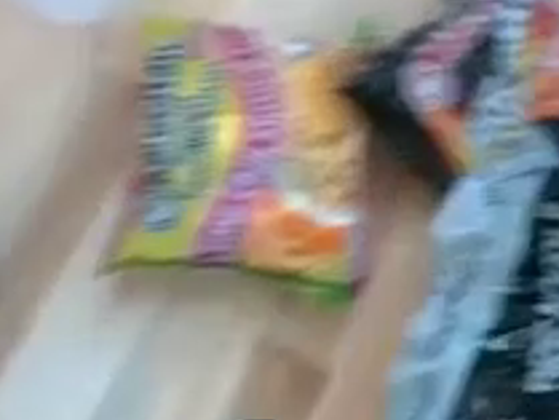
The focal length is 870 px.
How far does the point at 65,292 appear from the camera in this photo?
0.399 m

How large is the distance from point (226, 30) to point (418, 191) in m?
0.121

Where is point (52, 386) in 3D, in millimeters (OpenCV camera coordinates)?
(-100, 78, 385)

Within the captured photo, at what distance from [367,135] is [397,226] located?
51 mm

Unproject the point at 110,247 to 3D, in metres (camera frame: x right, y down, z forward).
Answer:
(-0.077, 0.018, 0.409)

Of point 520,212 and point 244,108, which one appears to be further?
point 244,108

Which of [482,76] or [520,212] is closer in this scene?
[520,212]

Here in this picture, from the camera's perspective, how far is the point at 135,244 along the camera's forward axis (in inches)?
14.85

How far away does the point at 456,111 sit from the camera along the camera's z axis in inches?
15.84

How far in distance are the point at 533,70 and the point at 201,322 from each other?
7.80 inches

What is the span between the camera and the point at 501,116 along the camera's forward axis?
40.7cm

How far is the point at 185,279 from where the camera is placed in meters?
0.408

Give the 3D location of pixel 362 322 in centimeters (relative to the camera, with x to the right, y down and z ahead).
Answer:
(4.0, 5.4, 41.2)

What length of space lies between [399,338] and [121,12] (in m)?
0.212

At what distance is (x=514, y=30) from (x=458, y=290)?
0.243 metres

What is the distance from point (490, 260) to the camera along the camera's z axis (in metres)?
0.211

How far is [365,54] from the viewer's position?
1.379 feet

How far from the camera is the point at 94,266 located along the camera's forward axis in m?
0.405

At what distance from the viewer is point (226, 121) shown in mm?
396

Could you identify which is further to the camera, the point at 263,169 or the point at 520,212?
the point at 263,169

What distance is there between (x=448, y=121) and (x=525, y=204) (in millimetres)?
193
